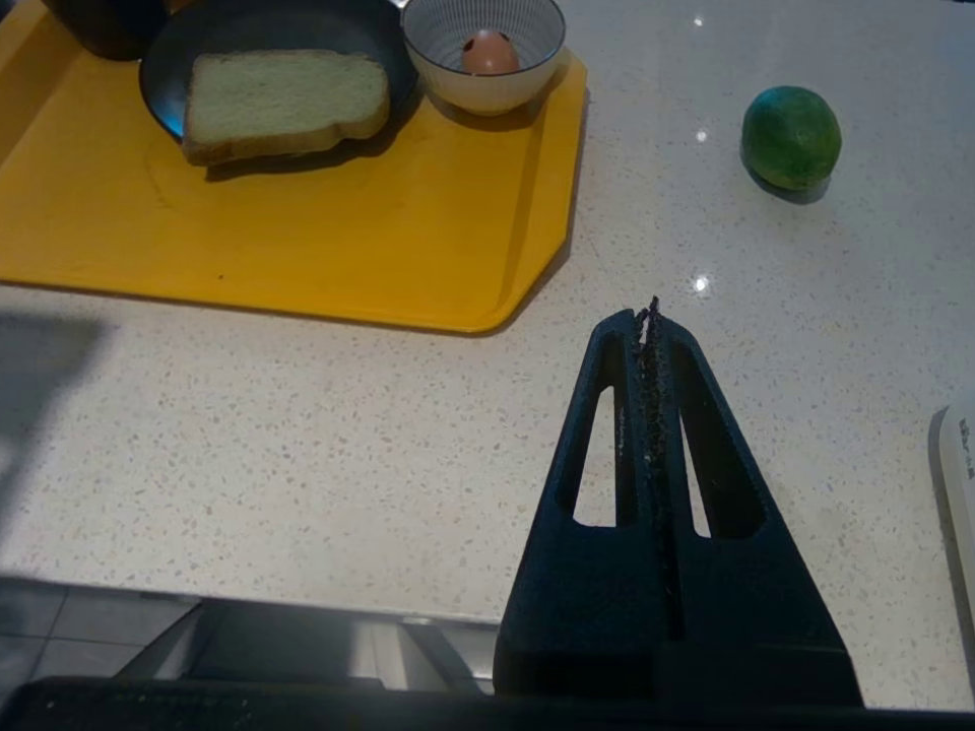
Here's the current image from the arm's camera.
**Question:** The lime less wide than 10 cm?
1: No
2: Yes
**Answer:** 2

